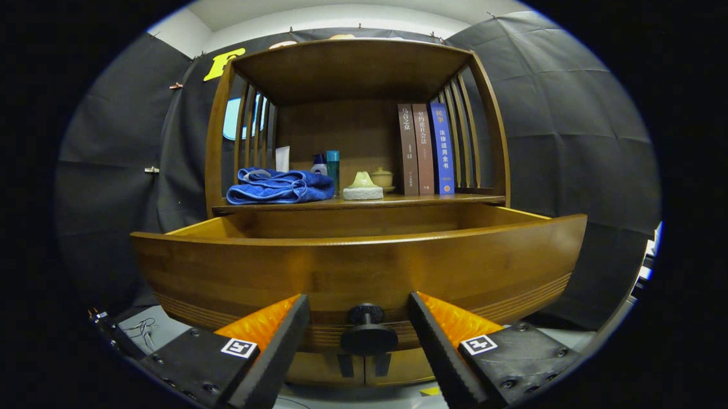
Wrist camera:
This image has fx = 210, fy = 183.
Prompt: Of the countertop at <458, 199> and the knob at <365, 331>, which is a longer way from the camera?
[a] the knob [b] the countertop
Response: b

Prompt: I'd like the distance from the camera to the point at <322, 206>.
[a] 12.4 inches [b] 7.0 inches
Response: a

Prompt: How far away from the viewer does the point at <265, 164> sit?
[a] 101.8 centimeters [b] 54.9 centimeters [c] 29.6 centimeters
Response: b

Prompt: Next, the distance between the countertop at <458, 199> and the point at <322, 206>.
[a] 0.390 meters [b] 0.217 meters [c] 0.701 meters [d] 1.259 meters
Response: b

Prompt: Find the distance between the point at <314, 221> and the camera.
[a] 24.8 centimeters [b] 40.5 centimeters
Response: b

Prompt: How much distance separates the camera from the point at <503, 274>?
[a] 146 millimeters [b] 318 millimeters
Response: a

